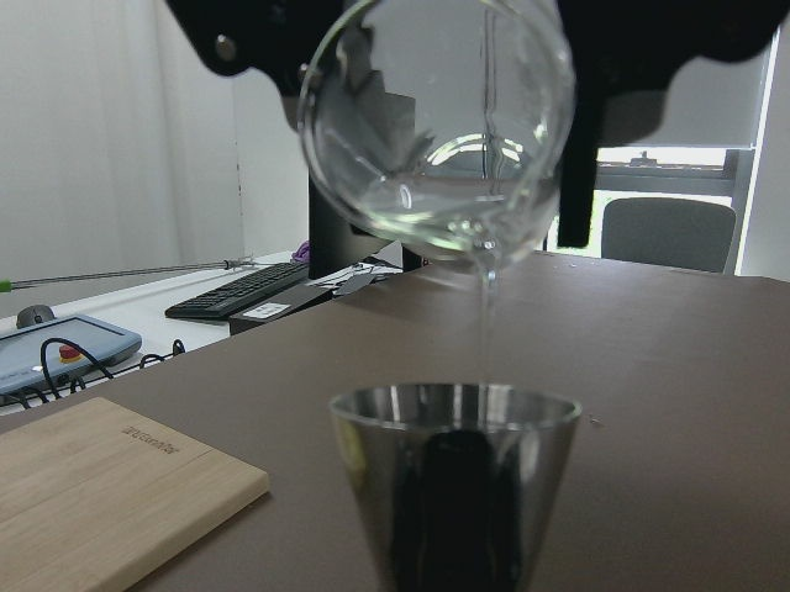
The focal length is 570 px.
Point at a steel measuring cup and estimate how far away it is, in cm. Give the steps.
Location: (453, 493)
Opposite edges: (351, 487), (559, 487)
Apparent size = 559 - 351 = 208 px
Real size ≈ 3.6 cm
Distance = focal length × real size / apparent size = 570 × 3.6 / 208 = 9.9 cm
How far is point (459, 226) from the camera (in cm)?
10.2
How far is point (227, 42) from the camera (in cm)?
11.8
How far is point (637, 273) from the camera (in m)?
1.146
